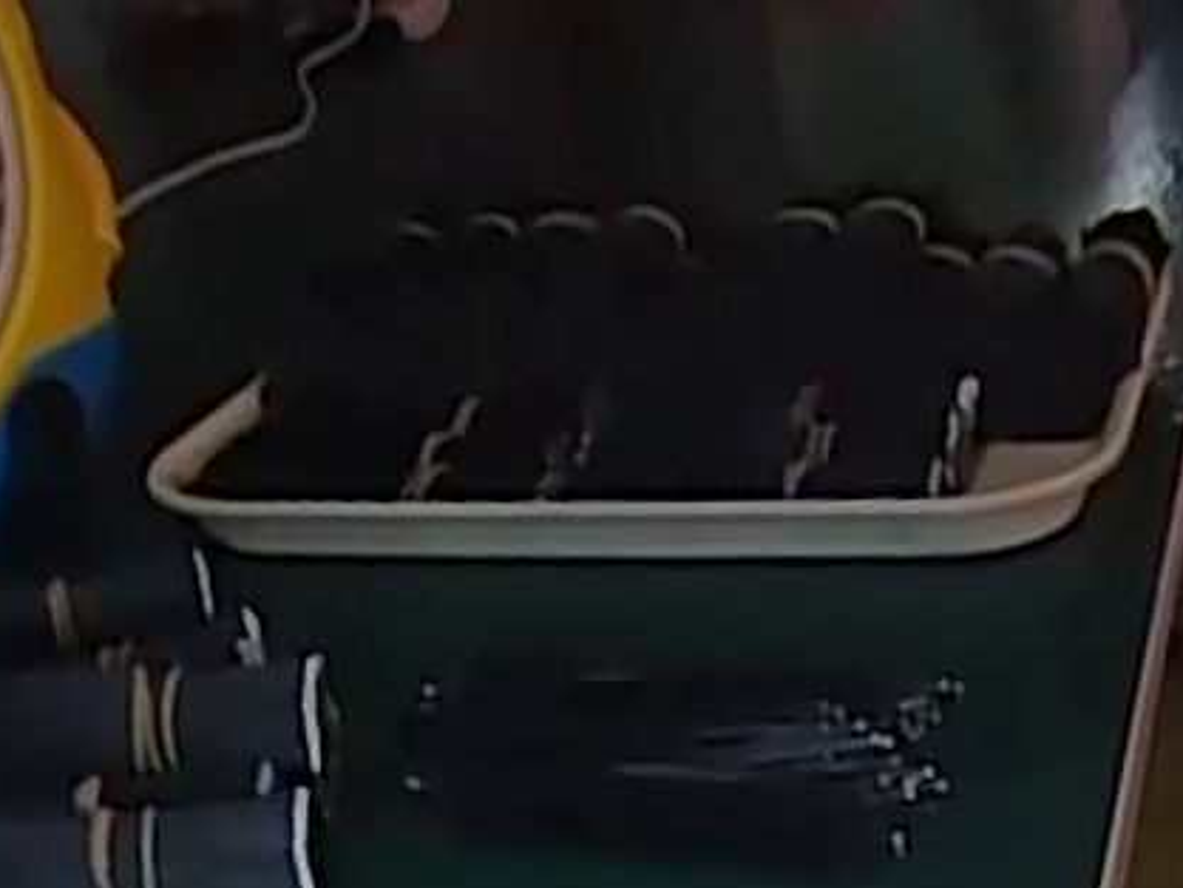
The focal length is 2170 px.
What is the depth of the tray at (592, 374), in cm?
67.6
